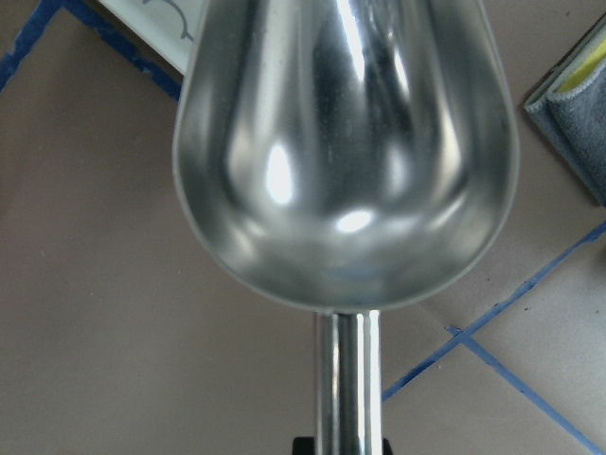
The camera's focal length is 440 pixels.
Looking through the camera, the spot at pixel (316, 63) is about 5.6 in away.
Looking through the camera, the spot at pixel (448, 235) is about 5.6 in away.
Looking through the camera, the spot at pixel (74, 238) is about 12.2 in away.
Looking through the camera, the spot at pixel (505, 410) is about 17.7 in away.
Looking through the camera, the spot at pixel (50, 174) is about 11.4 in away.
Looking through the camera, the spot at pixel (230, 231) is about 5.5 in away.
